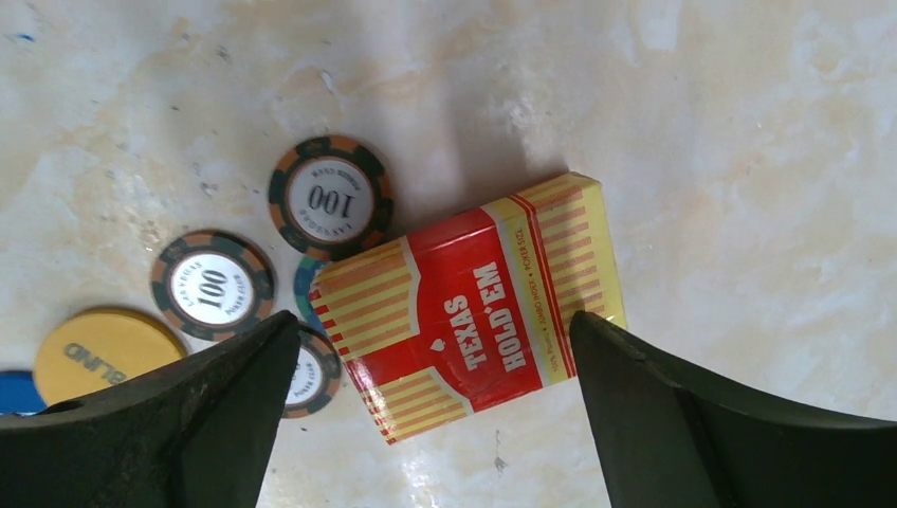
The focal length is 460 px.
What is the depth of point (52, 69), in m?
0.131
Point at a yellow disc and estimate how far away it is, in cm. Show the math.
Pixel: (110, 344)
Endpoints: (34, 374), (161, 324)
Span in pixels = √((161 - 34)² + (374 - 324)²) = 136 px
True span ≈ 4.6 cm
Distance = focal length × true span / span in pixels = 460 × 4.6 / 136 = 15.6 cm
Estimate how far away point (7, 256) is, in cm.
14.7
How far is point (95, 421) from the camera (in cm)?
6.3
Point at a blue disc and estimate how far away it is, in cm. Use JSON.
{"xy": [23, 402], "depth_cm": 16.1}
